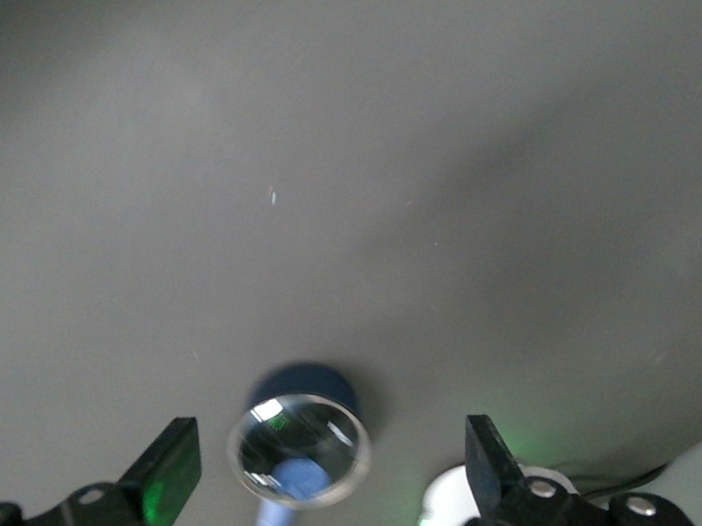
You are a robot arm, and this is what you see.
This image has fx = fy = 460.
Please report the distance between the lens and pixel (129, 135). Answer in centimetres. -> I'd say 51.3 cm.
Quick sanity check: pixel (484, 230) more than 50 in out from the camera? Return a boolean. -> false
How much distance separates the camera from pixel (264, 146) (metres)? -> Somewhere near 0.529 m.
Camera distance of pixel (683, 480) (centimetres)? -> The camera is 75.2 cm from pixel (683, 480).
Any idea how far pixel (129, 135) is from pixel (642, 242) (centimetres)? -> My estimate is 65.7 cm.
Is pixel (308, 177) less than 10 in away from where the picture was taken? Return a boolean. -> false
